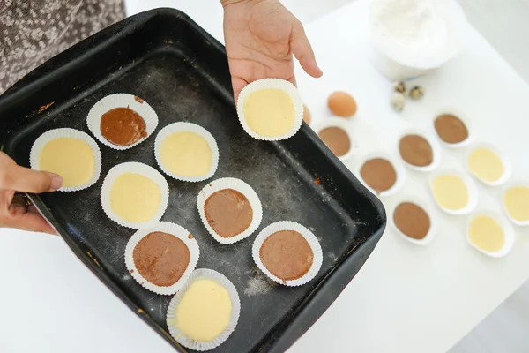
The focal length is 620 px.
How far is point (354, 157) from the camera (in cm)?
67.0
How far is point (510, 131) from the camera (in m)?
0.722
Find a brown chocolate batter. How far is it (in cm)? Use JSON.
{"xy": [161, 258], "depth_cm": 55.7}
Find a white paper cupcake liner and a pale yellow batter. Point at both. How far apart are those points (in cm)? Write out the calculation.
White paper cupcake liner: at (178, 298), depth ≈ 54.6 cm
Pale yellow batter: at (204, 311), depth ≈ 54.8 cm
Difference in the image plane ≈ 2.5 cm
Depth difference = 54.8 − 54.6 = 0.2 cm
Total distance = √(difference in the image plane² + depth difference²) = √(2.5² + 0.2²) = 2.5 cm
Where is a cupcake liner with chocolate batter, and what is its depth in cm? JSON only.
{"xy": [161, 257], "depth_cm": 55.8}
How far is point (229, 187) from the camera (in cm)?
58.8
